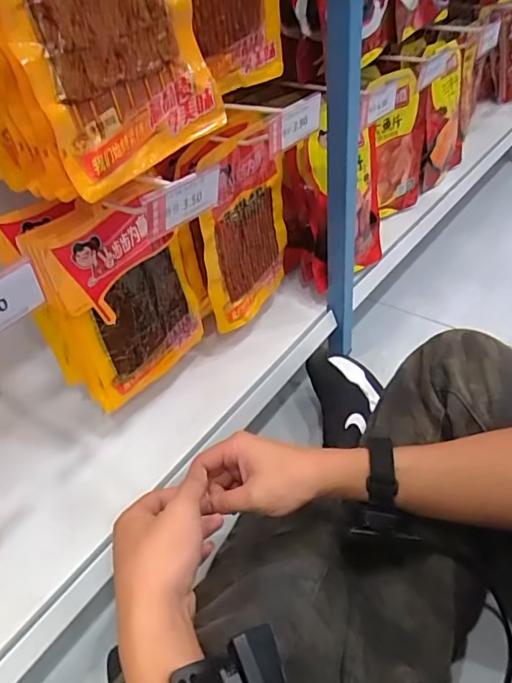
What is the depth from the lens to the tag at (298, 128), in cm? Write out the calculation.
Edges: (319, 93), (272, 155)
Physical size across the line of sight ≈ 8.5 cm
Apparent size = √((319 - 272)² + (155 - 93)²) = 78 px
Focal length ≈ 510 px
Distance = focal length × physical size / apparent size = 510 × 8.5 / 78 = 55.6 cm
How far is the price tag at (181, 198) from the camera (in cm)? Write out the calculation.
Edges: (143, 212), (218, 191)
Physical size across the line of sight ≈ 7.0 cm
Apparent size = √((218 - 143)² + (212 - 191)²) = 78 px
Distance = focal length × physical size / apparent size = 510 × 7.0 / 78 = 45.8 cm
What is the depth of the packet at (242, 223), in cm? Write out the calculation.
Edges: (234, 137), (248, 323)
Physical size across the line of sight ≈ 25.3 cm
Apparent size = √((248 - 234)² + (323 - 137)²) = 187 px
Distance = focal length × physical size / apparent size = 510 × 25.3 / 187 = 69.0 cm
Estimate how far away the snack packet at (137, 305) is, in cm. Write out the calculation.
Edges: (174, 234), (107, 411)
Physical size across the line of sight ≈ 22.0 cm
Apparent size = √((174 - 107)² + (411 - 234)²) = 189 px
Distance = focal length × physical size / apparent size = 510 × 22.0 / 189 = 59.4 cm
